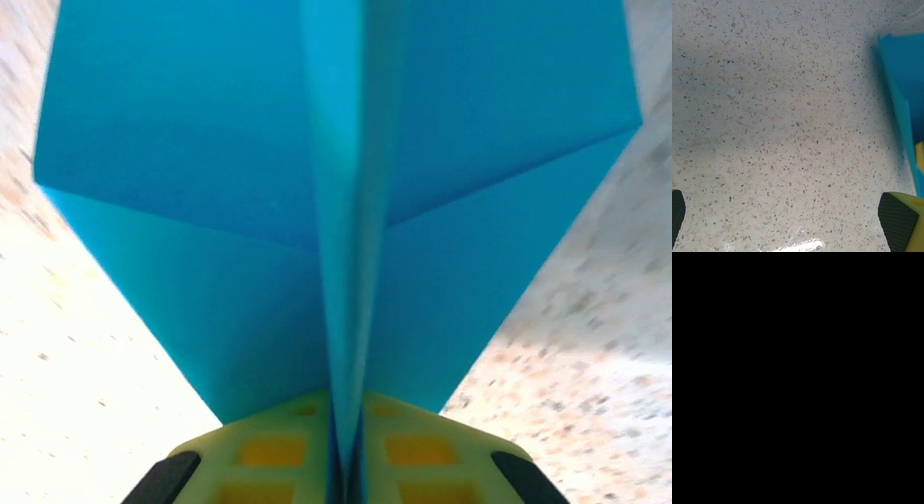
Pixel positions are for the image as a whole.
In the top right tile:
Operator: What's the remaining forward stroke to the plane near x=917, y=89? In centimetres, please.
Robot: 19.5 cm
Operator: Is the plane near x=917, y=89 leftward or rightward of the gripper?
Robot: Right
